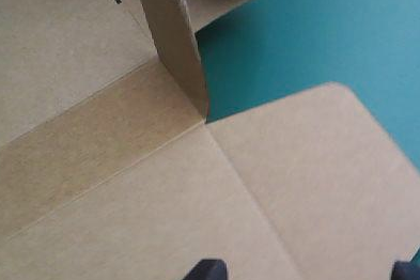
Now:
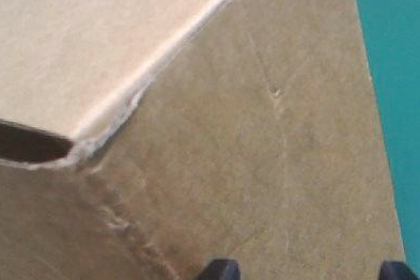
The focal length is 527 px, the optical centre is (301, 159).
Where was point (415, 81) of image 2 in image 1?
[288, 7]
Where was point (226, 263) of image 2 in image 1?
on the gripper
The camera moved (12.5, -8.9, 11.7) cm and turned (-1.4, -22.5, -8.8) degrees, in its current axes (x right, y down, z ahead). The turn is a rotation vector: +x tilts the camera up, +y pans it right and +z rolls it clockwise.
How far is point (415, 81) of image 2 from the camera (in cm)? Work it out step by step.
In image 1: (288, 7)
Lens distortion: small
Corrected for the turn = (288, 7) rotated by (1.4, 22.5, 8.8) degrees = (532, -3)
Shift in x = 532 - 415 = 117 px
Pixels from centre = 532 - 301 = 231 px
Depth = (focal length * move right - pixels from centre * move ahead) / shift = (527 * 12.5 - 231 * 11.7) / 117 = (6587.5 - 2702.7) / 117 = 3884.8 / 117 = 33.2 cm
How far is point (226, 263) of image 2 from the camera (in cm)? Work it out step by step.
In image 1: it moves with the camera, so can't triangulate
Estimated depth ~ 11.4 cm
